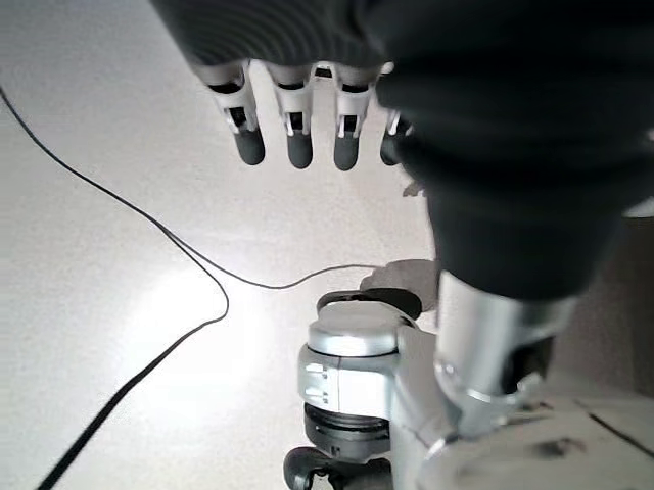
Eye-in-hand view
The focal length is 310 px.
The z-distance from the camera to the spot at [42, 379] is 59.5 cm.
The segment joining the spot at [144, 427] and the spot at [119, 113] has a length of 65.1 cm.
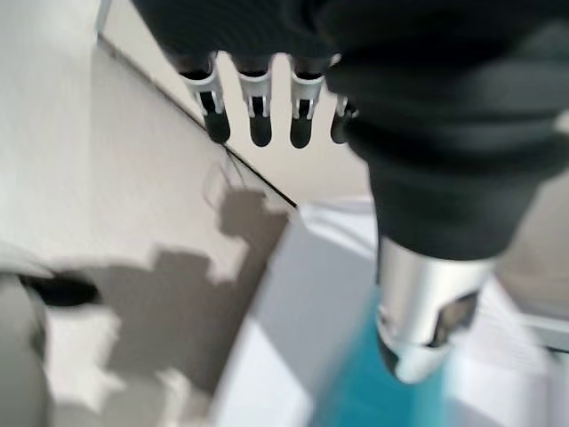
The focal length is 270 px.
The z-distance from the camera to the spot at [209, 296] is 72.4 cm.
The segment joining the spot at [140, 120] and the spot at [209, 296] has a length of 46.6 cm.
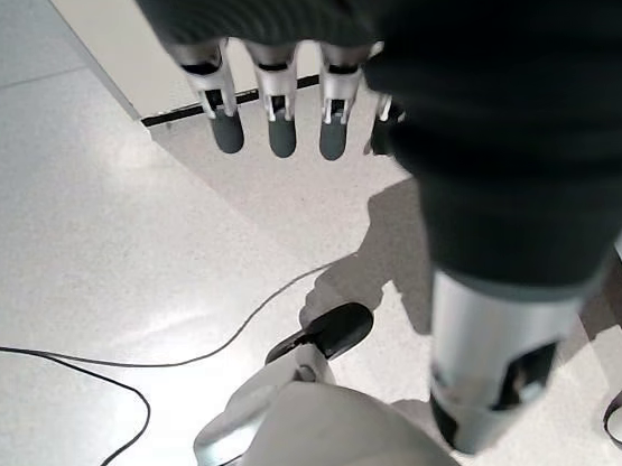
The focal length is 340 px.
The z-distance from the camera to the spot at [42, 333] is 59.7 cm.
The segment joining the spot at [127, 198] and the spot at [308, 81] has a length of 42.9 cm.
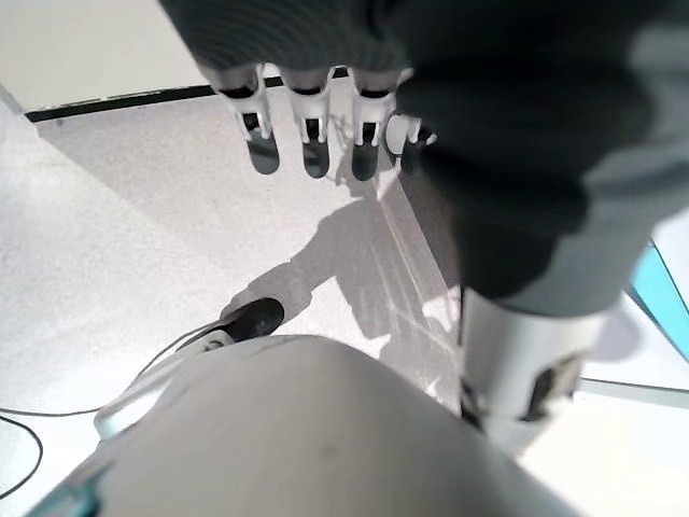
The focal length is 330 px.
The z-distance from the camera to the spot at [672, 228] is 36.9 cm.
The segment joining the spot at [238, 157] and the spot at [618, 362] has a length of 74.9 cm.
